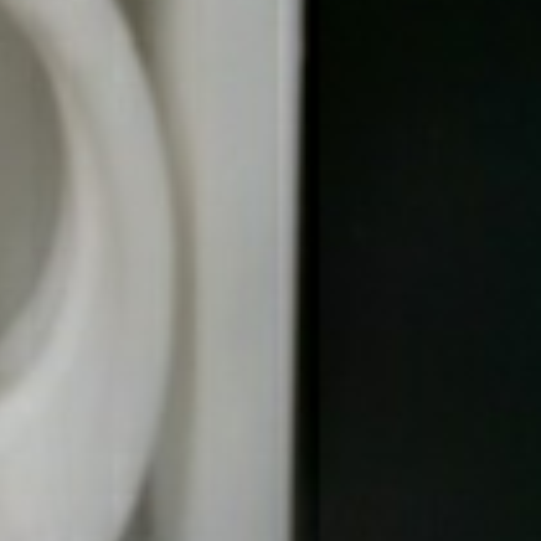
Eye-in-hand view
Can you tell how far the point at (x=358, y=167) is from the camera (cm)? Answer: 9.5
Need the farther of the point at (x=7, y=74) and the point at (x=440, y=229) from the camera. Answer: point at (x=440, y=229)
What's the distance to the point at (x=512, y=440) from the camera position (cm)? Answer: 10.9
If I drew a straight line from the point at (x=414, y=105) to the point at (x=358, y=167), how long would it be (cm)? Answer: 0.8
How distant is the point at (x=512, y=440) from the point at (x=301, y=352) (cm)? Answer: 3.0
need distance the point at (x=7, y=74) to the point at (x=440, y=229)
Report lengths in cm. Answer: 5.1
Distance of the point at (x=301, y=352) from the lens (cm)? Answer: 9.6
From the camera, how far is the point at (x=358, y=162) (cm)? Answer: 9.5
